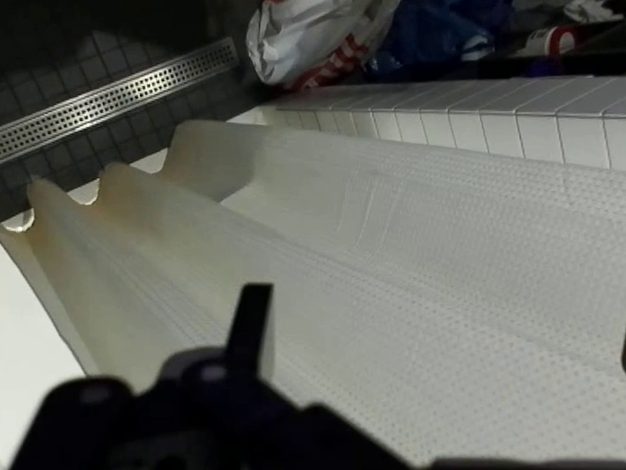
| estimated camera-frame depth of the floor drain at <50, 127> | 1.45 meters |
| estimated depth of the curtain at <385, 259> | 0.82 meters |
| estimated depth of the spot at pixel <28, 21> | 1.39 meters |
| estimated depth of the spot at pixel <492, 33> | 1.70 meters |
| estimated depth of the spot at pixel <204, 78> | 1.59 meters |
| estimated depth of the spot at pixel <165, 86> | 1.55 meters |
